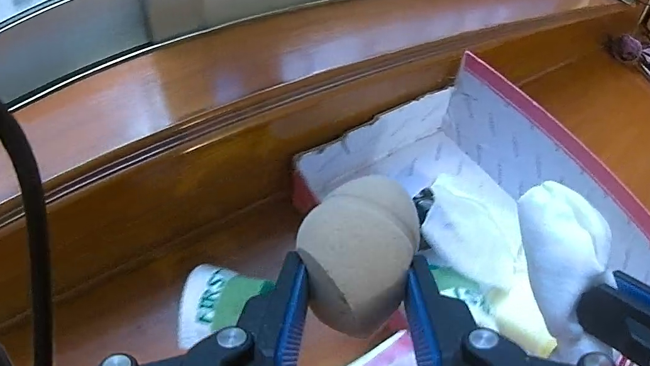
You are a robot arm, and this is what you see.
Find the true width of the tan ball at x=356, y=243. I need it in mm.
33
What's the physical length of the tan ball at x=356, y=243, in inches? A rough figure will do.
2
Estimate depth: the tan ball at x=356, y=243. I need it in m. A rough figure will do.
0.11
